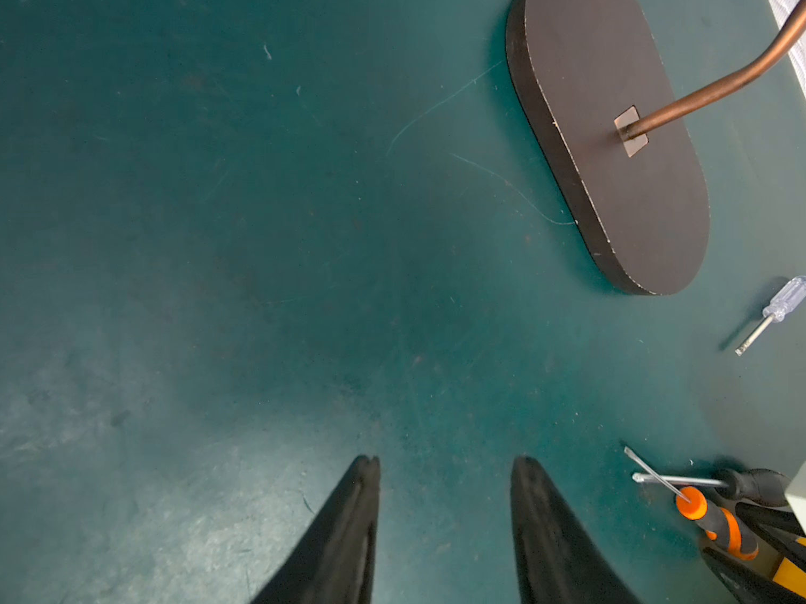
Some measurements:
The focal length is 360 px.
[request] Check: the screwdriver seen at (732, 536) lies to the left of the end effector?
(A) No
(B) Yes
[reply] A
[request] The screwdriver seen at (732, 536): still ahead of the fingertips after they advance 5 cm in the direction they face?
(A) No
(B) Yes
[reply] B
